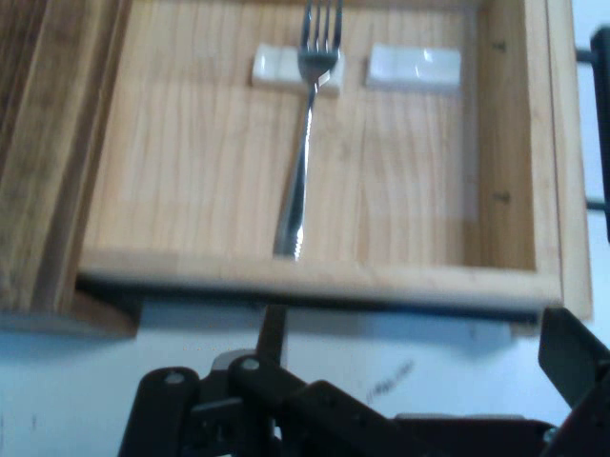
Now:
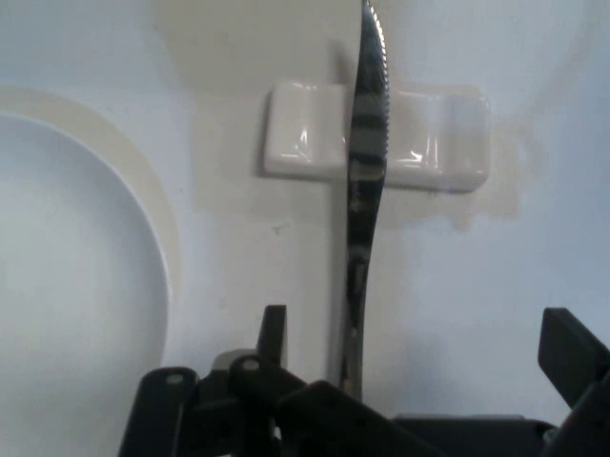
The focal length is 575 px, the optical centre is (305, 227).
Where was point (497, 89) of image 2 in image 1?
out of view
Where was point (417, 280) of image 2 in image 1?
out of view
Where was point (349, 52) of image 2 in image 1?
out of view
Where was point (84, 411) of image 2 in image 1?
out of view
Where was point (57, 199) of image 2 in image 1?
out of view
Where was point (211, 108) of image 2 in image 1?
out of view
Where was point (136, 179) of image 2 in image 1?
out of view
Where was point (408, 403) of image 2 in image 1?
out of view
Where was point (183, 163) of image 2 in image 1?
out of view
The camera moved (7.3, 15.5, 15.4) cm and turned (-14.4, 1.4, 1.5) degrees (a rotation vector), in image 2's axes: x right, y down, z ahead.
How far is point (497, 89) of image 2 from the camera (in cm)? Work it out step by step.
Match in image 1: out of view, so can't triangulate
Estimated depth ≈ 28.4 cm
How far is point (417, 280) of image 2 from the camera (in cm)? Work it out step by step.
Match in image 1: out of view, so can't triangulate
Estimated depth ≈ 27.5 cm
